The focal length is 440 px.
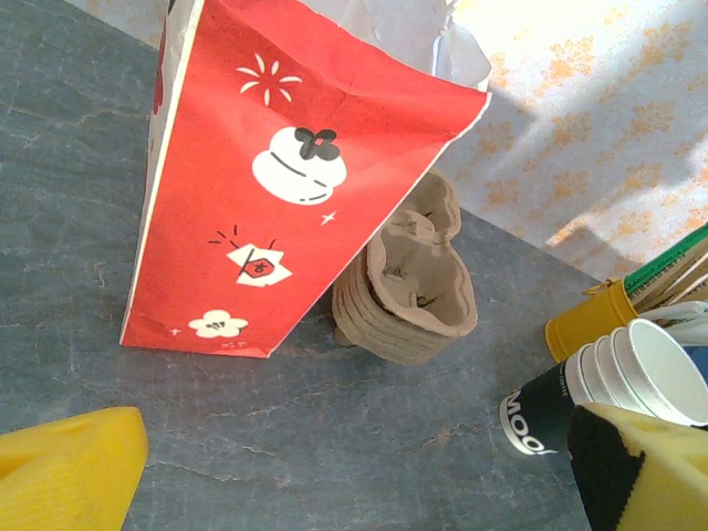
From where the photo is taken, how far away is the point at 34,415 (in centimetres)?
26.0

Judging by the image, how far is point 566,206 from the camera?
65.9 centimetres

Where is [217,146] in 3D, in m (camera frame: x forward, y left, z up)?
(0.173, 0.052, 0.048)

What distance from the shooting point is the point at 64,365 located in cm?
28.1

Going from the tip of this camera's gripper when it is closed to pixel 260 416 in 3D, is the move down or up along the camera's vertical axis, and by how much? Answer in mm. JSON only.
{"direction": "down", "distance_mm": 78}

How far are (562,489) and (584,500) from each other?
0.424 meters

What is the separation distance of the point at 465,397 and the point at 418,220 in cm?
18.7

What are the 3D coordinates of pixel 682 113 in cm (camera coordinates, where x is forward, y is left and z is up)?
(53.4, -41.3, 19.0)

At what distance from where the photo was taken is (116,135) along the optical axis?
402mm

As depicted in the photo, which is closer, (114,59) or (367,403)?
(367,403)

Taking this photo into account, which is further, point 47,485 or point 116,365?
point 116,365

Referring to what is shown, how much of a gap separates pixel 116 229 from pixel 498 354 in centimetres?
41.0

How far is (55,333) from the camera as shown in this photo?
289 millimetres

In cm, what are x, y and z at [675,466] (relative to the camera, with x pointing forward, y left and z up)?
(6.4, -4.9, -3.0)

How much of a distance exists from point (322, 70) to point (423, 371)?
0.339 metres

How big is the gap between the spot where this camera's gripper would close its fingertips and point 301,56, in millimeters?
119

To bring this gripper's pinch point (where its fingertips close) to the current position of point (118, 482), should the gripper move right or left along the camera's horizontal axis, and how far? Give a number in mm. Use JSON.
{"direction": "left", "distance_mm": 47}

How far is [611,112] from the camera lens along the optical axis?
54.1 centimetres

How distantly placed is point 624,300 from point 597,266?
294mm

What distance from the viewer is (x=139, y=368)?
30.3cm

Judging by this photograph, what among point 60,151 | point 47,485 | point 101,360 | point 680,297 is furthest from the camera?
point 680,297

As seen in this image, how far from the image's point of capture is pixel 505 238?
0.651 meters

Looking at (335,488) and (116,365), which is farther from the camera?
(335,488)

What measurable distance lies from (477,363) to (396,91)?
37.8cm

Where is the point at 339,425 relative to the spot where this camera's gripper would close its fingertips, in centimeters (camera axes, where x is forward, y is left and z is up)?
(26.1, 0.9, -9.5)

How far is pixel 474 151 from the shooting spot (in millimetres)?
598

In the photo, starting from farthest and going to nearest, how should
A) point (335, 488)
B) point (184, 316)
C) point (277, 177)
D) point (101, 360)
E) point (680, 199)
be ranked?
1. point (680, 199)
2. point (335, 488)
3. point (101, 360)
4. point (184, 316)
5. point (277, 177)
